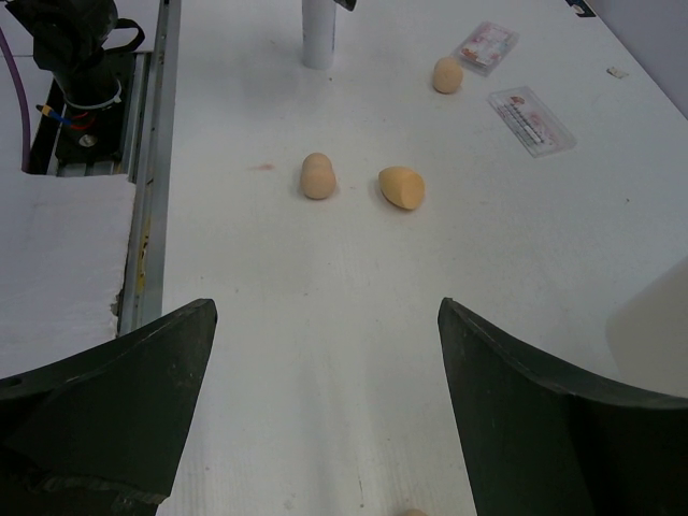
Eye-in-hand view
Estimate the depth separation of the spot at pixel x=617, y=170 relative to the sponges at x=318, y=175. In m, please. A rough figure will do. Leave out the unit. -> 0.08
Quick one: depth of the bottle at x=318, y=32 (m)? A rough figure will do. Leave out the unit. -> 0.55
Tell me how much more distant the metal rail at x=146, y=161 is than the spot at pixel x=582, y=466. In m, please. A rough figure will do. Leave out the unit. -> 0.43
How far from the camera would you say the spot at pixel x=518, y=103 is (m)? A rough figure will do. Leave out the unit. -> 0.58
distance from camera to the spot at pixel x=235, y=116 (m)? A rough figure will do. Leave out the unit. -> 0.53
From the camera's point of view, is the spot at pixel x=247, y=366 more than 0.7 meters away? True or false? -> False.
